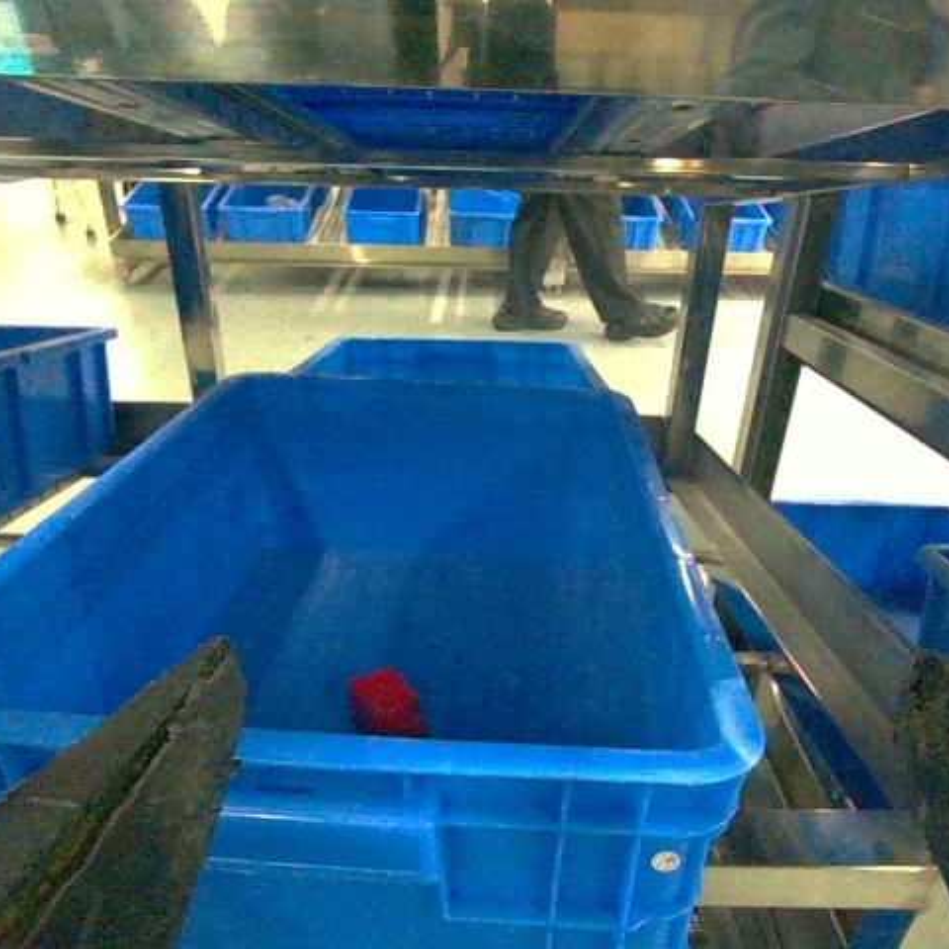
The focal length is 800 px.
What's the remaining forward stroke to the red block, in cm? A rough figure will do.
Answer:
Approximately 28 cm.
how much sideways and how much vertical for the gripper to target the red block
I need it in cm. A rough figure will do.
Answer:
Go 8 cm to the left and 28 cm down.
